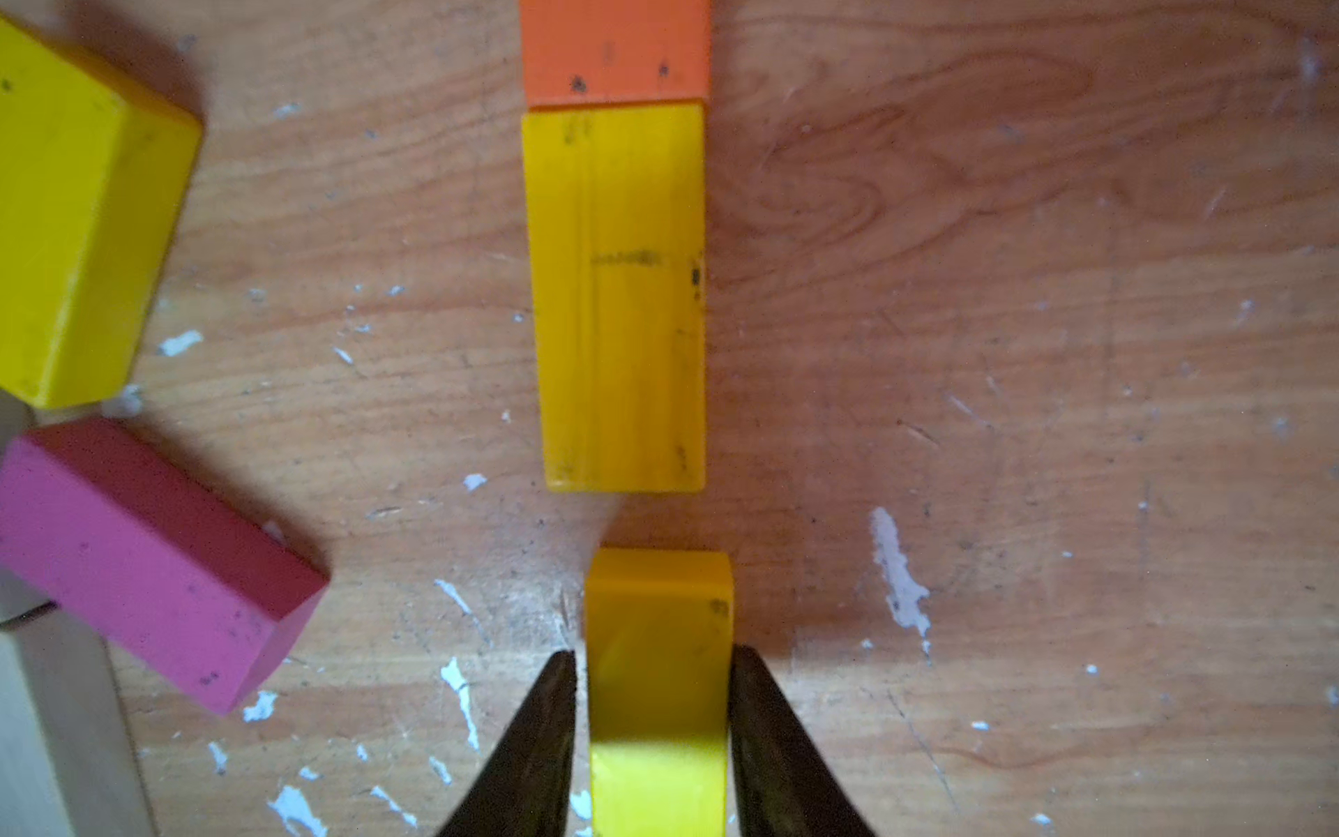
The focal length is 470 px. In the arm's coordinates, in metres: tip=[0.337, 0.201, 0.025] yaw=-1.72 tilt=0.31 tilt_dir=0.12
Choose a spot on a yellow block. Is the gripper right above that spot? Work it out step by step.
Yellow block: at (655, 602)
Going straight down, the gripper lands at: (658, 675)
Offset right in the picture ~ 0.000 m
Offset up in the picture ~ 0.020 m
Picture right, in the arm's axes = (cos(yaw), sin(yaw)) = (cos(-1.72), sin(-1.72)) = (-0.149, -0.989)
Picture up, in the arm's axes = (-sin(yaw), cos(yaw)) = (0.989, -0.149)
Move = offset right * picture right + offset up * picture up = 0.000 * (-0.149, -0.989) + 0.020 * (0.989, -0.149) = (0.020, -0.003) m
Target = tip + move = (0.337, 0.201) + (0.020, -0.003) = (0.357, 0.198) m
Length of the move = sqrt(0.020**2 + (-0.003)**2) = 0.02022 m
Lined up (within 0.02 m)? 0.02022 >= 0.02, so no
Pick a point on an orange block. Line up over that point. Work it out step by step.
Orange block: at (615, 50)
Going straight down, the gripper lands at: (658, 675)
Offset right in the picture ~ -0.007 m
Offset up in the picture ~ 0.104 m
Picture right, in the arm's axes = (cos(yaw), sin(yaw)) = (cos(-1.72), sin(-1.72)) = (-0.149, -0.989)
Picture up, in the arm's axes = (-sin(yaw), cos(yaw)) = (0.989, -0.149)
Move = offset right * picture right + offset up * picture up = -0.007 * (-0.149, -0.989) + 0.104 * (0.989, -0.149) = (0.104, -0.009) m
Target = tip + move = (0.337, 0.201) + (0.104, -0.009) = (0.441, 0.192) m
Length of the move = sqrt(0.104**2 + (-0.009)**2) = 0.104 m
Already lined up (within 0.02 m)? 0.104 >= 0.02, so no
